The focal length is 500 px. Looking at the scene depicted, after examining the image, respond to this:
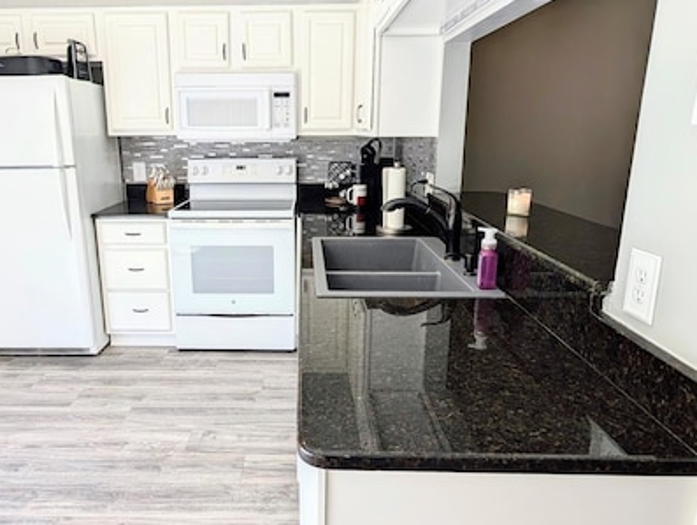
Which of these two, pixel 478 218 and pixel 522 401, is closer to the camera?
pixel 522 401

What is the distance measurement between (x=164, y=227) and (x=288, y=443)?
1.52m

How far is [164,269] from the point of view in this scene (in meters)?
3.00

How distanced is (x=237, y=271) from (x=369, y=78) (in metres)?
1.35

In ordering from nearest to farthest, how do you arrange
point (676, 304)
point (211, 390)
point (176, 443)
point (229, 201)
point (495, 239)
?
point (676, 304) < point (495, 239) < point (176, 443) < point (211, 390) < point (229, 201)

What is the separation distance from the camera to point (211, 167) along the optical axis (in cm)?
327

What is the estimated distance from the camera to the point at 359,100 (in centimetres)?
304

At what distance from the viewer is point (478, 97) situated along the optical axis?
9.33 ft

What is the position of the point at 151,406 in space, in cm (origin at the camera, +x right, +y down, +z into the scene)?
(-101, 73, 246)

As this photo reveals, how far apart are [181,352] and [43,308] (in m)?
0.87

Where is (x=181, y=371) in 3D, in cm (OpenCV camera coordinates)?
(-99, 63, 284)

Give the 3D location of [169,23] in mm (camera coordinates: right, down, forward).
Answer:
(-1099, -1458, 2896)

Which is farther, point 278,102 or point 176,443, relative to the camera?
point 278,102

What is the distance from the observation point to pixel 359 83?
306cm

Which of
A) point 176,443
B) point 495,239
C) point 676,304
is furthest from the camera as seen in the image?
point 176,443

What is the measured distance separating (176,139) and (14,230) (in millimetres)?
1194

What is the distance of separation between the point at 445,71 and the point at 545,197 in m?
0.80

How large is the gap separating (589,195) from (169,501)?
7.24ft

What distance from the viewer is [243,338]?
306 cm

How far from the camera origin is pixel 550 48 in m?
2.55

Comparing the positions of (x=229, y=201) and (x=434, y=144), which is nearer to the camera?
(x=434, y=144)

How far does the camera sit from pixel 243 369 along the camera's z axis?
9.51 feet

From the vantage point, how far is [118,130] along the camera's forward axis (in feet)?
9.97
